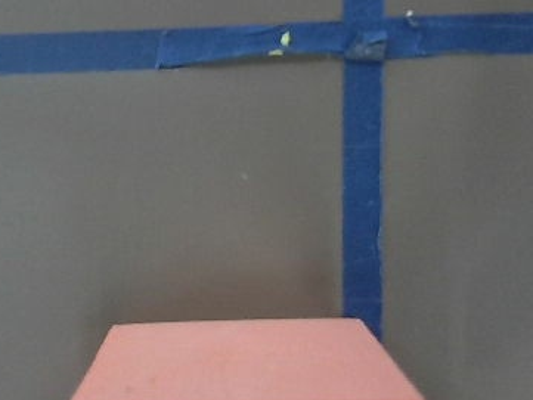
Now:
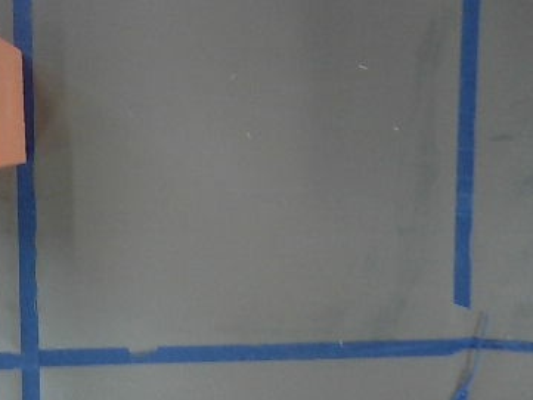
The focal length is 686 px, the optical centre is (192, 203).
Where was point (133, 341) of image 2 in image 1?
out of view
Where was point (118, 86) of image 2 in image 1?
out of view
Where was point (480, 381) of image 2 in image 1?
out of view
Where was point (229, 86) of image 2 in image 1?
out of view
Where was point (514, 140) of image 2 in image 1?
out of view
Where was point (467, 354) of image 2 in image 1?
out of view
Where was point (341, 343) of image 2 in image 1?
out of view
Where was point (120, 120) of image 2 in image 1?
out of view
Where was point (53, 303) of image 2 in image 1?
out of view
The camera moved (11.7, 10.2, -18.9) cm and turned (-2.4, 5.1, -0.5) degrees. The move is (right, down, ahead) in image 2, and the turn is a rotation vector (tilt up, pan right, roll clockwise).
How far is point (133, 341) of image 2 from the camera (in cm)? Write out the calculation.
Same point in image 1: out of view, so can't triangulate
Depth by eye ≈ 38.4 cm
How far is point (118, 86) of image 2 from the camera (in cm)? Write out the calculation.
Same point in image 1: out of view, so can't triangulate
Depth by eye ≈ 37.0 cm
